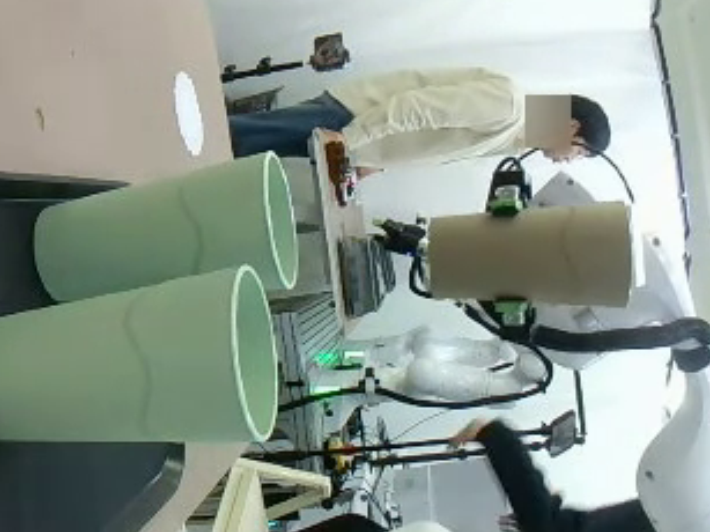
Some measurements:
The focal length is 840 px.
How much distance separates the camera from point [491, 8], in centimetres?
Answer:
Its depth is about 384.2 cm.
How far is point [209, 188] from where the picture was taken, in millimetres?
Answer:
It's roughly 467 mm from the lens.
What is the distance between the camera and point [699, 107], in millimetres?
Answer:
I'd estimate 4305 mm.
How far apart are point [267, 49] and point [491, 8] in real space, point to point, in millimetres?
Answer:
Best guess: 1079 mm.
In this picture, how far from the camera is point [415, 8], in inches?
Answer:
Estimated at 149.8 in.
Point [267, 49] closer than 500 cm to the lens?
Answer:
Yep.
